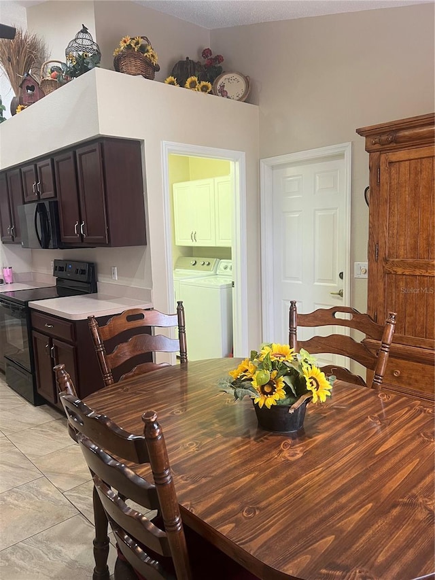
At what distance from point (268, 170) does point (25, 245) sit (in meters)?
2.48

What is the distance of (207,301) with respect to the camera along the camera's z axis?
14.5 ft

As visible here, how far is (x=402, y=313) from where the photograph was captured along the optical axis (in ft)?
7.83

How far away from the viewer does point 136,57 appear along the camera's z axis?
3117mm

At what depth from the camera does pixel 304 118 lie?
136 inches

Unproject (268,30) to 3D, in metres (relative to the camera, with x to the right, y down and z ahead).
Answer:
(0.41, -2.12, 3.59)

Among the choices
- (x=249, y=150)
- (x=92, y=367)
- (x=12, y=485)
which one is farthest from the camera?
(x=249, y=150)

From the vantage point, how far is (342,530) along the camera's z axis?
0.93 metres

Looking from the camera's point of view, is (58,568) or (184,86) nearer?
(58,568)

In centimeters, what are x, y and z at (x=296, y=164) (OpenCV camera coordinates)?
(65, -104, 362)

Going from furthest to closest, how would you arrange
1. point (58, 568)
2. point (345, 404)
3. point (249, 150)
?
1. point (249, 150)
2. point (58, 568)
3. point (345, 404)

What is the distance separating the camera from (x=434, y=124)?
216cm

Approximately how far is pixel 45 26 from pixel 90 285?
8.01 feet

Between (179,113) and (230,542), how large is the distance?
3.11 m

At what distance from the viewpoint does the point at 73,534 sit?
2146 mm

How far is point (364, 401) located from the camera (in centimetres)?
161

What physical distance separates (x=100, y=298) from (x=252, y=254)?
1375 millimetres

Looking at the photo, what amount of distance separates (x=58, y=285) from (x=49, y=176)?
1.21m

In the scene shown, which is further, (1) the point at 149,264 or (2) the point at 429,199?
(1) the point at 149,264

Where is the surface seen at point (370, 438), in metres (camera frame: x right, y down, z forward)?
(0.46, 0.45, 1.33)

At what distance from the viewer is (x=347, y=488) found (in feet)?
3.54

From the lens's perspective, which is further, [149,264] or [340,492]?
[149,264]

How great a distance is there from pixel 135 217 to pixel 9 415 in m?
1.94
